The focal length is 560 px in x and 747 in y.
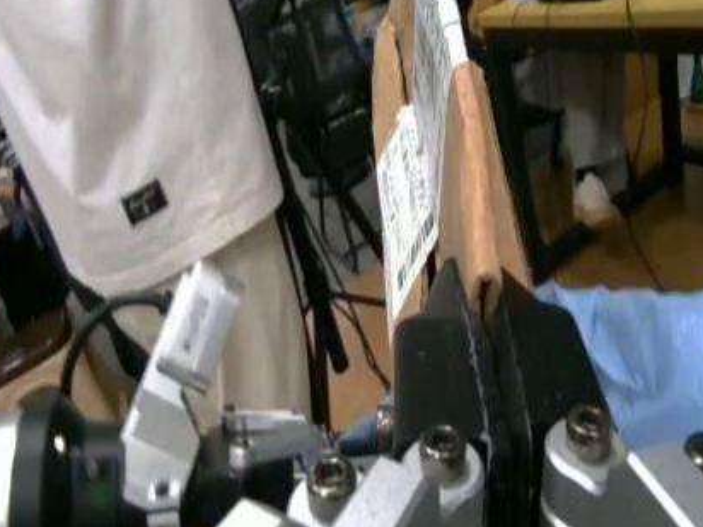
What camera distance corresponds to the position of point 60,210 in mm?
763

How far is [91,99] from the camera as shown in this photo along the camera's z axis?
28.02 inches

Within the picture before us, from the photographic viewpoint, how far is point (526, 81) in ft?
6.04

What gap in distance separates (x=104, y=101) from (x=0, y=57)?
118 mm

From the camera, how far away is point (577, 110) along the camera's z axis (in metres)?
1.66

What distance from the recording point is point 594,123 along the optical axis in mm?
1663

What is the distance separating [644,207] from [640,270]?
357mm

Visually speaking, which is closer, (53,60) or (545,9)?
(53,60)

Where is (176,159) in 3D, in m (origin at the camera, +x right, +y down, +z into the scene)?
(-0.222, -0.100, 0.749)

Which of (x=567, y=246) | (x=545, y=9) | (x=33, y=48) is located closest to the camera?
(x=33, y=48)

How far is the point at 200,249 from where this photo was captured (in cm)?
77.5

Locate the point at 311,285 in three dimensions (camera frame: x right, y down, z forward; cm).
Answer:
(-6.9, 3.1, 104.3)

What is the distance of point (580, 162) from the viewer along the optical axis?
1711 millimetres

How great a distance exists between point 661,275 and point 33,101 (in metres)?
1.72

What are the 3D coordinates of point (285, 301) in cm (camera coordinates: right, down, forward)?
(-9.5, 4.3, 84.9)

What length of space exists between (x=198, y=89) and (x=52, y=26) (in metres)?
0.16

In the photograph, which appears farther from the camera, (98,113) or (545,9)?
(545,9)

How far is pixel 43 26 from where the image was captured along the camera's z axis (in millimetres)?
682

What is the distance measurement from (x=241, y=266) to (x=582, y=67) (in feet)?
4.14

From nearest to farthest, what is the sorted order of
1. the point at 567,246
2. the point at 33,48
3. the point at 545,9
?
the point at 33,48 → the point at 545,9 → the point at 567,246

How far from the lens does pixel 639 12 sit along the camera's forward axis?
3.664ft

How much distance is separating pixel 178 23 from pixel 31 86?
0.594 feet
